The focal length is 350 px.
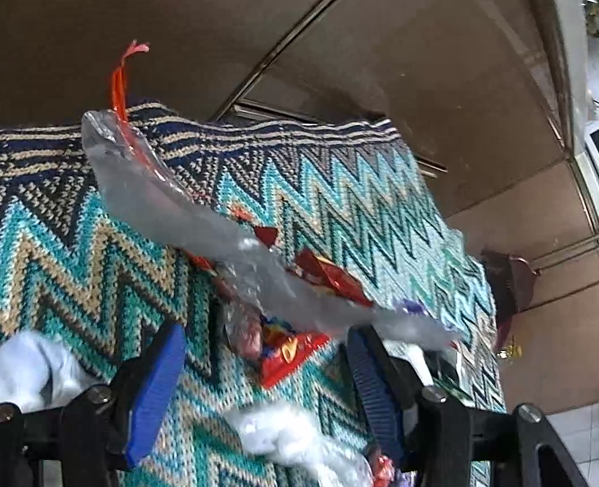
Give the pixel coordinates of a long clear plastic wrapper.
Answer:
(182, 216)

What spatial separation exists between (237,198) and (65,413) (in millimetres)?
184

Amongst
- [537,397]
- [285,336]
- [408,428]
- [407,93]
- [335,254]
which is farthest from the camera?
[537,397]

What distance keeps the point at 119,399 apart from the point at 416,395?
0.074 meters

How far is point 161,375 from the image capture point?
8.7 centimetres

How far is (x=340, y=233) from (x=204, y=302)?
0.471 feet

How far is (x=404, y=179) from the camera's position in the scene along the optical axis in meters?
0.421

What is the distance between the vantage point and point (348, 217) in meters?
0.311

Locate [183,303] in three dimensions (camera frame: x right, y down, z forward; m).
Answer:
(-0.063, 0.033, 0.181)

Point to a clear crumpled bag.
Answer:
[289,437]

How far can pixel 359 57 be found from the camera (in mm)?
312

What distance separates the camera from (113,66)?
0.747 feet

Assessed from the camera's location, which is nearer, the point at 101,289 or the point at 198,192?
the point at 101,289

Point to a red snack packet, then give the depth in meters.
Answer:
(289,352), 0.207 meters

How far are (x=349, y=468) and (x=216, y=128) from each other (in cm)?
24.5

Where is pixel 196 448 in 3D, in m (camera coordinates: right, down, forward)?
(-0.052, 0.109, 0.154)

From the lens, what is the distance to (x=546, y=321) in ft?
3.348

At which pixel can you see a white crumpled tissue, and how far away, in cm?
[18, 374], 7.6 cm

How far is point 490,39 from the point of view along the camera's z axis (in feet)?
1.011

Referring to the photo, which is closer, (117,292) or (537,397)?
(117,292)

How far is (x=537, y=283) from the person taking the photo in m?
1.052
